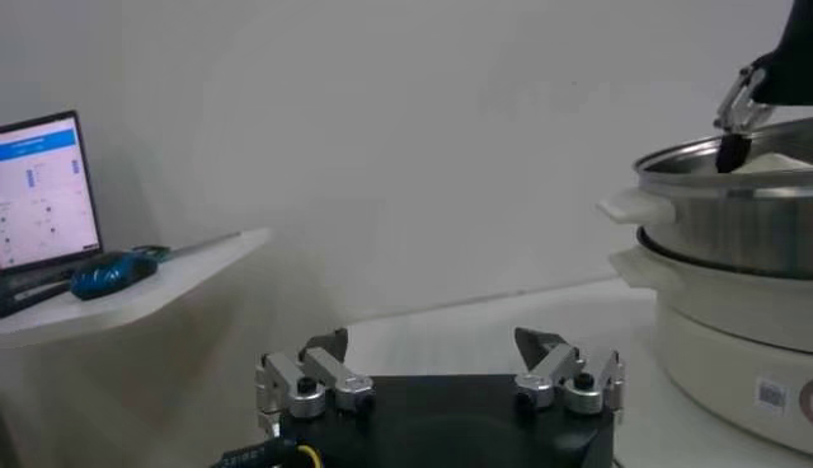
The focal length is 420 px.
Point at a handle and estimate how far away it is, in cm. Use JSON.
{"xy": [633, 206], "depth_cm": 36.2}
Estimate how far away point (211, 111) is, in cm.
69.7
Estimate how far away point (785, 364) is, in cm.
29.2
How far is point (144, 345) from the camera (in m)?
0.82
